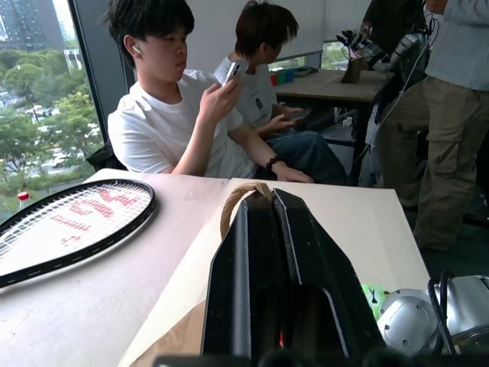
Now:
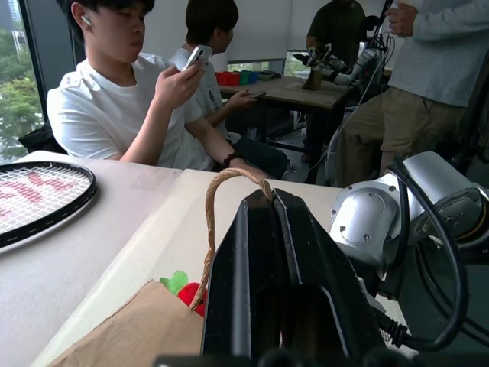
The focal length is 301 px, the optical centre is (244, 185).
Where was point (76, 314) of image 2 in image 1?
[152, 313]
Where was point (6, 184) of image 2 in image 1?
[84, 202]
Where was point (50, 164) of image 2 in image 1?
[116, 181]
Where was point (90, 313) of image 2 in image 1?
[164, 313]
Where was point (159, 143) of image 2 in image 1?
[206, 154]
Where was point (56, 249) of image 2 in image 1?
[130, 258]
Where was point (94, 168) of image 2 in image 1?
[152, 183]
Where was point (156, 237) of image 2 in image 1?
[211, 245]
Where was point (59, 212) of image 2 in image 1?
[129, 226]
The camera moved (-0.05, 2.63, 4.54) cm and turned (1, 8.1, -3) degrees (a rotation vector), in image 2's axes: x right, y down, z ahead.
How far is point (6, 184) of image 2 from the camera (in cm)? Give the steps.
Same point in image 1: (84, 202)
Lens distortion: too large to triangulate
Depth ≈ 48.2 cm
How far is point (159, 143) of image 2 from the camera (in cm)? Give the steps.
Same point in image 1: (206, 154)
Lens distortion: small
Corrected for the turn = (206, 154) rotated by (-1, -8.1, 3) degrees = (163, 155)
Shift in y = 155 - 143 = 12 px
Pixels from centre = 155 - 185 = -30 px
Depth = (focal length · move down - pixels from centre · move ahead) / shift = (301 · 2.63 - (-30) · 4.54) / 12 = (791.63 - (-136.2)) / 12 = 927.83 / 12 = 77.3 cm
